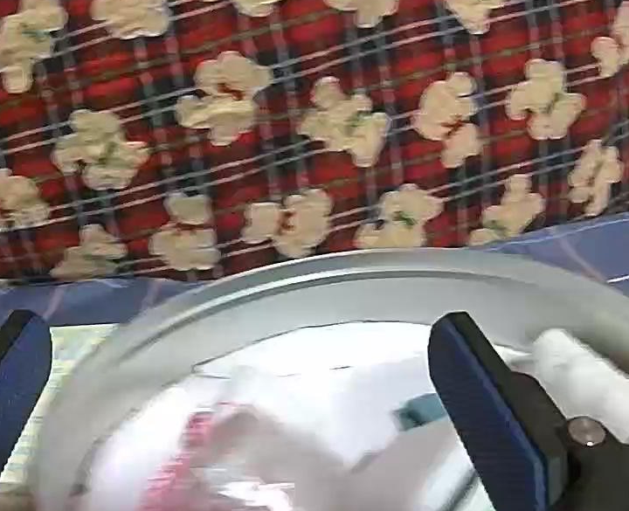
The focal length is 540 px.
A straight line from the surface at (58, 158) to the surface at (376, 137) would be 27 centimetres long.
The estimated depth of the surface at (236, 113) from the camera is 41 centimetres.
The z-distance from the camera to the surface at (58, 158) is 40 centimetres.
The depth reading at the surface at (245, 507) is 16 centimetres.
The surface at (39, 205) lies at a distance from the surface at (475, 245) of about 39 centimetres.
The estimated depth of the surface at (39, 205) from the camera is 42 centimetres.
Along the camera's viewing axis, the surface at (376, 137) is 44 centimetres out.
